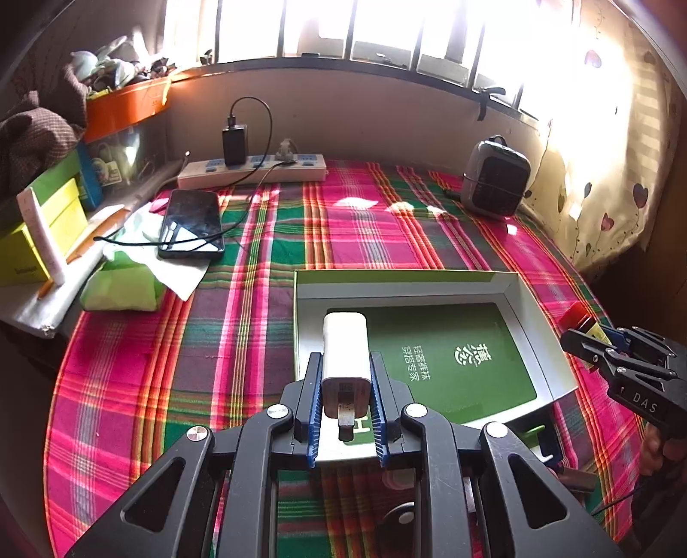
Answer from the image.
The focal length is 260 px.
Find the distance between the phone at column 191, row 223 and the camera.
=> Its depth is about 26.9 centimeters.
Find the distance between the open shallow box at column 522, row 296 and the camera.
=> Its depth is about 24.4 centimeters.
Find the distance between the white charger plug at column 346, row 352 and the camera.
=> Its depth is about 10.4 centimeters.
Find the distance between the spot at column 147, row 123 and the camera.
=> Its depth is about 33.3 centimeters.
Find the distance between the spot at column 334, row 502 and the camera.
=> Its depth is about 13.0 centimeters.
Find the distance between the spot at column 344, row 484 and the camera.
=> Its depth is about 13.9 centimeters.
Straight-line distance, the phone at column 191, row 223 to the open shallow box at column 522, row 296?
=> They're about 38.7 centimeters apart.
